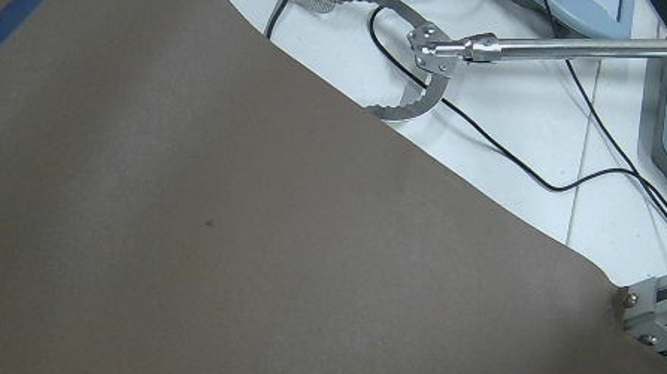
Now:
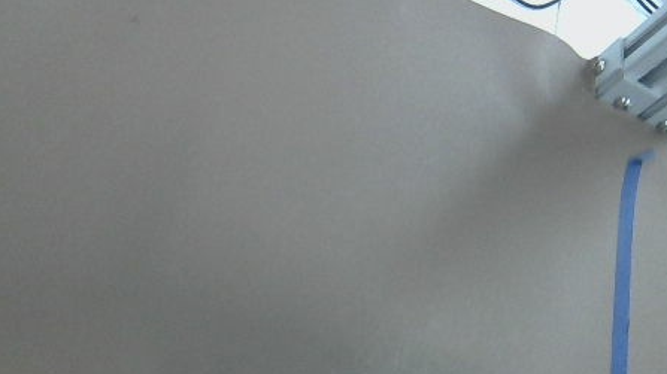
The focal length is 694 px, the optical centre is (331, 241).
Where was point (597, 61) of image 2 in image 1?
[628, 294]
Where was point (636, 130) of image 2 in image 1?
[657, 365]
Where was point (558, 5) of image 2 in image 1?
[576, 189]
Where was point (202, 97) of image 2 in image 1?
[263, 311]
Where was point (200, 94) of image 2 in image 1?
[262, 307]
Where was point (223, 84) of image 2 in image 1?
[284, 297]
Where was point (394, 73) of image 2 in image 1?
[444, 292]
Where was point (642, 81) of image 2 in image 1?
out of view
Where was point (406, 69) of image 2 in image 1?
[455, 288]
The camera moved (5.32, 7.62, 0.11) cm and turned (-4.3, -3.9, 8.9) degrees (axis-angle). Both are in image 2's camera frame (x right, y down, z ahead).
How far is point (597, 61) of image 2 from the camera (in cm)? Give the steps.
Same point in image 1: (628, 294)
Lens distortion: small
Without the rotation = (628, 294) rotated by (4.3, 3.9, -8.9) degrees = (686, 191)
Parallax in y = 191 − 61 = 130 px
Pixels from centre = 191 − 241 = -50 px
Depth = (focal length × move down − pixels from centre × move ahead) ÷ parallax = (694 × 7.62 − (-50) × 0.11) ÷ 130 = (5288.28 − (-5.5)) ÷ 130 = 5293.78 ÷ 130 = 40.7 cm
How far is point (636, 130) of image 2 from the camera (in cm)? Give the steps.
Same point in image 1: (657, 365)
Lens distortion: small
Without the rotation = (657, 365) rotated by (4.3, 3.9, -8.9) degrees = (725, 259)
Parallax in y = 259 − 130 = 129 px
Pixels from centre = 259 − 241 = 18 px
Depth = (focal length × move down − pixels from centre × move ahead) ÷ parallax = (694 × 7.62 − 18 × 0.11) ÷ 129 = (5288.28 − 1.98) ÷ 129 = 5286.3 ÷ 129 = 41.0 cm
